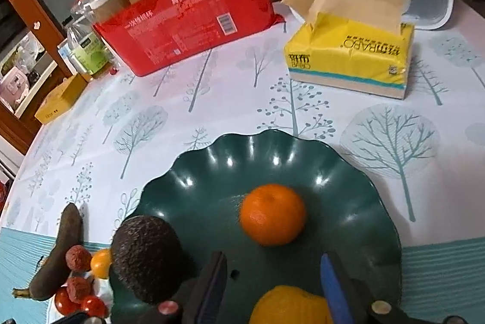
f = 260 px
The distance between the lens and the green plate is 9.3 inches.
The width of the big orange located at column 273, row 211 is 1.8 inches.
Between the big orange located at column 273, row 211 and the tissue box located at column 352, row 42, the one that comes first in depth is the big orange.
